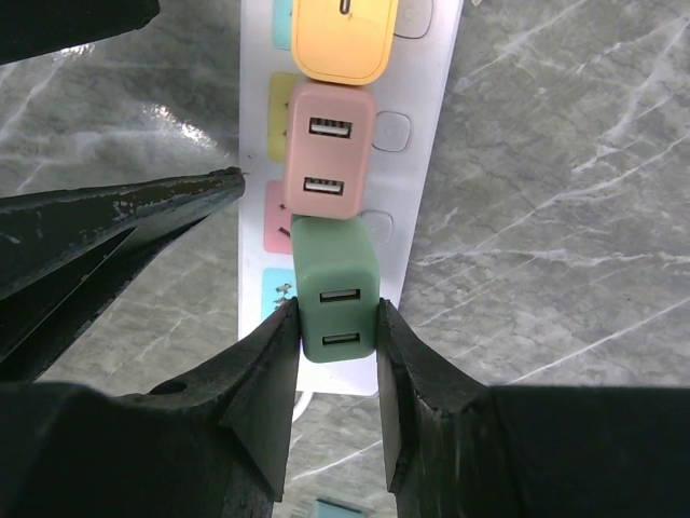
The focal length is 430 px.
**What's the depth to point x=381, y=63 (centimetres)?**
11.8 centimetres

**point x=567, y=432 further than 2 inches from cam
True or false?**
false

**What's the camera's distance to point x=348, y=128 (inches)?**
4.9 inches

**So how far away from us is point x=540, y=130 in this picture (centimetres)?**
19.9 centimetres

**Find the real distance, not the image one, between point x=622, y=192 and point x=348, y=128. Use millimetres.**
166 millimetres

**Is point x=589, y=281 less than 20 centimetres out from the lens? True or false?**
false

